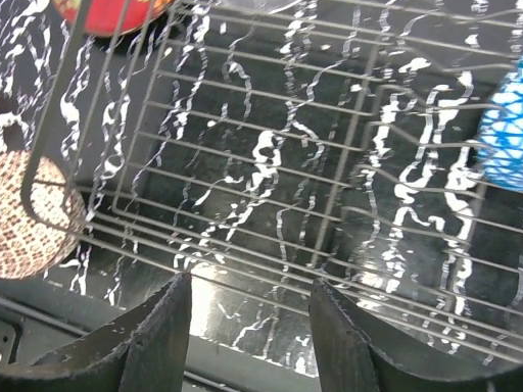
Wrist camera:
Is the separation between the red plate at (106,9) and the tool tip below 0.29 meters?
No

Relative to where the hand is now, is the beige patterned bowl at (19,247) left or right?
left

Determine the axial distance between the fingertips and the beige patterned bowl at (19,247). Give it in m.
0.161

